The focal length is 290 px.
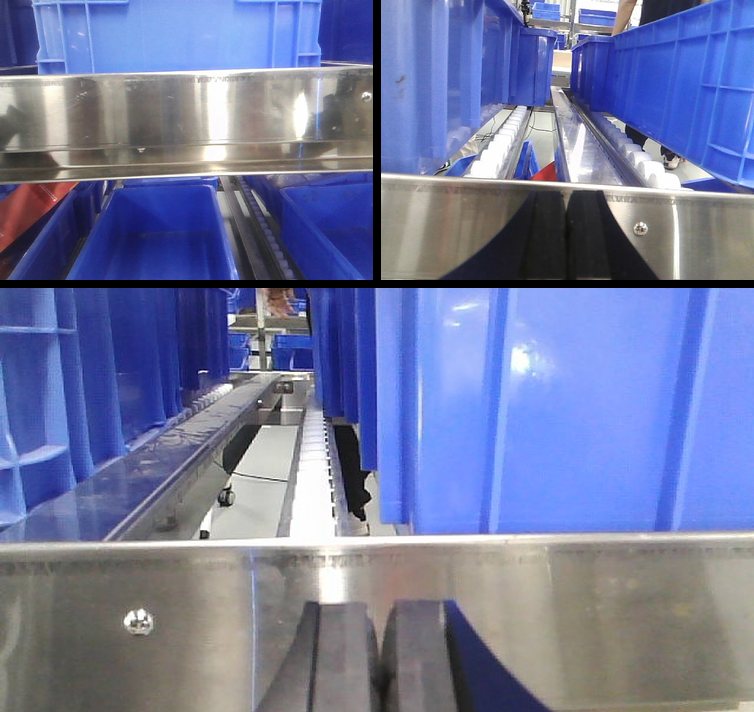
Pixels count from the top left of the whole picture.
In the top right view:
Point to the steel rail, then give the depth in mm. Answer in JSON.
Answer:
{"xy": [469, 221], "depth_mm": 190}

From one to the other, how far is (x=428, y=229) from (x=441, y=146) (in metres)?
0.07

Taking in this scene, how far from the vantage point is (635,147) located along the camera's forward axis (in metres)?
0.39

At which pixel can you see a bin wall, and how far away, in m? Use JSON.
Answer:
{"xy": [433, 81], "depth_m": 0.217}

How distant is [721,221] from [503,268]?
0.18 metres

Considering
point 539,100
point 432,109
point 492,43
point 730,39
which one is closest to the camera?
point 432,109

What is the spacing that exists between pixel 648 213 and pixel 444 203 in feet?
0.45

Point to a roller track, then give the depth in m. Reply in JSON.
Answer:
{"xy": [500, 145], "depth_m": 0.339}

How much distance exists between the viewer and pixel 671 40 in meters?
0.37

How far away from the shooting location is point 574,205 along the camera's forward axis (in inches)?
3.65

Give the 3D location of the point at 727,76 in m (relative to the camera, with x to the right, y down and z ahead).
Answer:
(0.149, -0.046, 0.261)

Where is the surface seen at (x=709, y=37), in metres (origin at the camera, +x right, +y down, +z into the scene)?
(0.146, -0.088, 0.287)

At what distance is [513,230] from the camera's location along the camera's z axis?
81mm

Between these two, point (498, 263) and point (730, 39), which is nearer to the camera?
point (498, 263)

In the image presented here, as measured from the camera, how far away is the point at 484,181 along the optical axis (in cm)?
18.2

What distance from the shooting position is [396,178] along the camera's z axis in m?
0.19

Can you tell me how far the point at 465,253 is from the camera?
0.623 ft

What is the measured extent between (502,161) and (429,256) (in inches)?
5.04

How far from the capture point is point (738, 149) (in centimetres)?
24.6

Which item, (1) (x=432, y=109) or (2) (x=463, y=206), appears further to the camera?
(1) (x=432, y=109)
